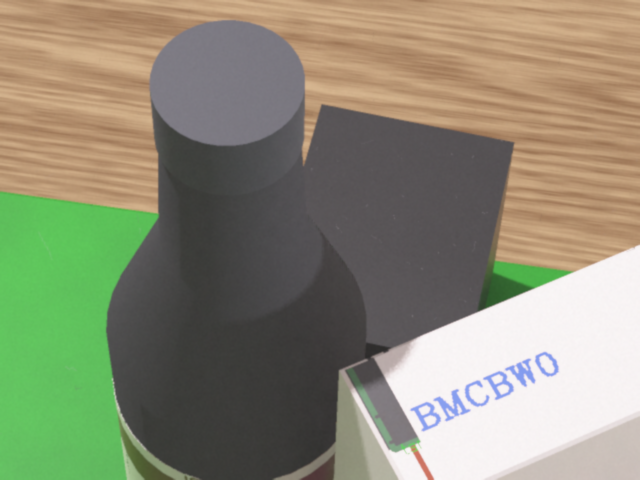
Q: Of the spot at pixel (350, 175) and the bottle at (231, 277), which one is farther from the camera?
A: spot at pixel (350, 175)
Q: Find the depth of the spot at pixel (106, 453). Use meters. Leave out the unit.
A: 0.612
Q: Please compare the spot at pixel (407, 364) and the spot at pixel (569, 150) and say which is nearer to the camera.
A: spot at pixel (407, 364)
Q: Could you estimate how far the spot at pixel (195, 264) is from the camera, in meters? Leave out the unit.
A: 0.430
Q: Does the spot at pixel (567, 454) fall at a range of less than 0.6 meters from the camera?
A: yes
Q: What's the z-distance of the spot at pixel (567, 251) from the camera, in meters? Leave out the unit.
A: 1.599
